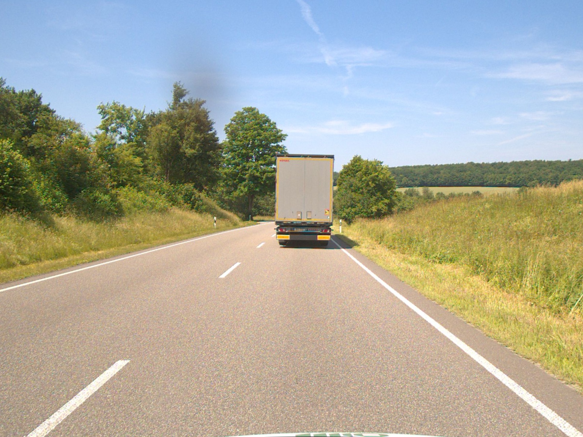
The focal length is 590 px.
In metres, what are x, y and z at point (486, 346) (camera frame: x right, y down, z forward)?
(2.31, 1.45, 6.92)

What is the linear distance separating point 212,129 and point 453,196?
39.8 m

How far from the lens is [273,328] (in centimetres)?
791

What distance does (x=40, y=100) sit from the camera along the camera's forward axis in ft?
260

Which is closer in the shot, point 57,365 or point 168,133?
point 57,365

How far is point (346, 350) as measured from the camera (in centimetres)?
664

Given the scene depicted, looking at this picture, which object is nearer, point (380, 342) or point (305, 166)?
point (380, 342)

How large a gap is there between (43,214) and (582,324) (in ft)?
77.0

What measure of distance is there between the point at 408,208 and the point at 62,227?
2823 centimetres

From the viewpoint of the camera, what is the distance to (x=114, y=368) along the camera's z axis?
19.2ft

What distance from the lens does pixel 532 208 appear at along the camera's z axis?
890 inches

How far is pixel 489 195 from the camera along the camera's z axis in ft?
105

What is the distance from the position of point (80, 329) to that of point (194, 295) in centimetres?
339

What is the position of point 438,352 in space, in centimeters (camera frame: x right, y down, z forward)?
(164, 143, 654)

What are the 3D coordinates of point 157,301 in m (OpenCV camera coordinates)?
(-2.30, 1.36, 10.19)

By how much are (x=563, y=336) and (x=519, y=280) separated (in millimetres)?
5159

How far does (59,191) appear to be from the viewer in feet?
108

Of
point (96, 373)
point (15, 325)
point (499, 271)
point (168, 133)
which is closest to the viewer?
point (96, 373)

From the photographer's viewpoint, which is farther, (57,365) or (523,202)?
(523,202)

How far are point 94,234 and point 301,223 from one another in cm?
937

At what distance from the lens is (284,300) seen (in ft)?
34.0

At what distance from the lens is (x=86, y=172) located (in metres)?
35.5

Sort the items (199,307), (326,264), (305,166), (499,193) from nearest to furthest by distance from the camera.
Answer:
1. (199,307)
2. (326,264)
3. (305,166)
4. (499,193)
